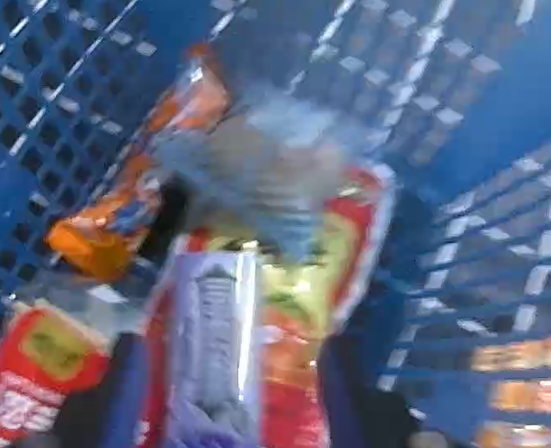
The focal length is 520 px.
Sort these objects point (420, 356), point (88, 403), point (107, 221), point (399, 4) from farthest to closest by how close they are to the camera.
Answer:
1. point (420, 356)
2. point (107, 221)
3. point (399, 4)
4. point (88, 403)

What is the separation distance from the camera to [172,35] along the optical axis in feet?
0.659

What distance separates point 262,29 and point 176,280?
0.110 meters

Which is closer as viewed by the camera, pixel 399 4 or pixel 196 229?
pixel 399 4

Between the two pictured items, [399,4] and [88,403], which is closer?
[88,403]

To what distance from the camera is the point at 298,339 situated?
178mm

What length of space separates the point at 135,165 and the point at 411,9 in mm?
123

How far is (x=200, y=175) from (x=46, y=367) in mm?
92

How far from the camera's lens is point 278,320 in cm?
17.7

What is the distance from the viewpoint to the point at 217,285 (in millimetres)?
161

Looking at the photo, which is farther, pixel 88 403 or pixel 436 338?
pixel 436 338

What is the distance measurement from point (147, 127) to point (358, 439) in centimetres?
16.4

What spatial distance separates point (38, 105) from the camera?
15.2 cm

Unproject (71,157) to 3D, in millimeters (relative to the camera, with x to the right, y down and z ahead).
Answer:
(-78, -25, 184)

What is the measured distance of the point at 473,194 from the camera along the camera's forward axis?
0.200m

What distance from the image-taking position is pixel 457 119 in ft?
0.643

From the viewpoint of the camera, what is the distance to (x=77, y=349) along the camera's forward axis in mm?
149

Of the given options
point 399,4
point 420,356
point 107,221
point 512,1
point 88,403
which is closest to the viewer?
point 88,403

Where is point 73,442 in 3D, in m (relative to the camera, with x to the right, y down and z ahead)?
(-0.035, 0.038, 0.079)

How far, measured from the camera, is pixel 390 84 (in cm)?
20.0

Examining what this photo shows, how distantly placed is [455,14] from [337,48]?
54 millimetres

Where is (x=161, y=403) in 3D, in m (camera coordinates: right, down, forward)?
(-0.036, 0.058, 0.155)

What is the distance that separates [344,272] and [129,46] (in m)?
0.122
